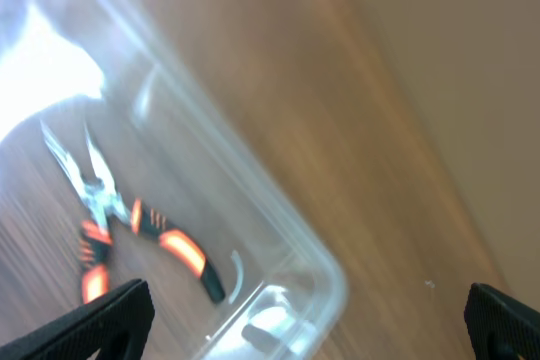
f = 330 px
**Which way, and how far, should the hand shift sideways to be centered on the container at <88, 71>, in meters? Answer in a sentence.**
The left/right gap between the gripper fingers and the container at <88, 71> measures 0.176 meters to the left.

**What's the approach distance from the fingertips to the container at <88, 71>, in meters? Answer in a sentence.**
Counting only the direction the gripper points, the container at <88, 71> is ahead of the jaw tips by 0.193 meters.

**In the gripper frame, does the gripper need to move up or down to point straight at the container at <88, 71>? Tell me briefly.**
It's up in the gripper's frame.

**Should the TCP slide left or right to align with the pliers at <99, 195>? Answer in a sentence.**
The side of the gripper that the pliers at <99, 195> is on is the left.

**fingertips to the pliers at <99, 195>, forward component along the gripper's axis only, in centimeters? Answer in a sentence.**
The pliers at <99, 195> lies ahead of the gripper tips, along the gripper axis, by 13.8 centimeters.

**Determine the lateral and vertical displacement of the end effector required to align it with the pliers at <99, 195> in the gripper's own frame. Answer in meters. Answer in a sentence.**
The gripper should go 0.155 meters to the left and 0.039 meters down.

